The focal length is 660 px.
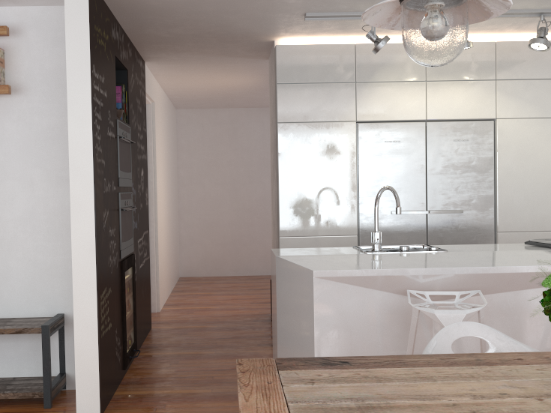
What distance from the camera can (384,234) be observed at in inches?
213

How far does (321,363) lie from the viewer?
2139 millimetres

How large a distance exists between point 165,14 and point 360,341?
257cm

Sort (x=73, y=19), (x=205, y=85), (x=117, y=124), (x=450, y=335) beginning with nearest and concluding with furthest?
(x=450, y=335) < (x=73, y=19) < (x=117, y=124) < (x=205, y=85)

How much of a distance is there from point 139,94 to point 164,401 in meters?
2.81

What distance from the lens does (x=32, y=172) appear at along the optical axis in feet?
14.0

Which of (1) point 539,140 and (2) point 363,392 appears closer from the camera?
(2) point 363,392

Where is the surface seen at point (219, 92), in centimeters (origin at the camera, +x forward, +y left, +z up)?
(826, 70, 142)

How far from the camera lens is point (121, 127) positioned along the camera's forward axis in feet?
15.3

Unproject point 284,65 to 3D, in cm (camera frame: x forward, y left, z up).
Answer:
(532, -7, 112)

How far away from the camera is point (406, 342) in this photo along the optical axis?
3.57 metres

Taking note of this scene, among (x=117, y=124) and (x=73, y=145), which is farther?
(x=117, y=124)

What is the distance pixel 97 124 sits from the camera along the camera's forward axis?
3871 millimetres

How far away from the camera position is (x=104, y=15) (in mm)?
4165

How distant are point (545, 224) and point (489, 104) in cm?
107

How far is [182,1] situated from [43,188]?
59.2 inches

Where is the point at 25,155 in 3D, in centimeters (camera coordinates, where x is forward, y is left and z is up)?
(425, 163, 33)

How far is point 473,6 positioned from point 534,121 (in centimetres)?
398

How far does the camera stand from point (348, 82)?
538 cm

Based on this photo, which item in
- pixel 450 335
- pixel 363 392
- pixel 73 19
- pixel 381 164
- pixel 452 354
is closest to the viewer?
pixel 363 392

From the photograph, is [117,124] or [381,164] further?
[381,164]

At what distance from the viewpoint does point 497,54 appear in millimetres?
5434

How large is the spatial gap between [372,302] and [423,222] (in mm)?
2071
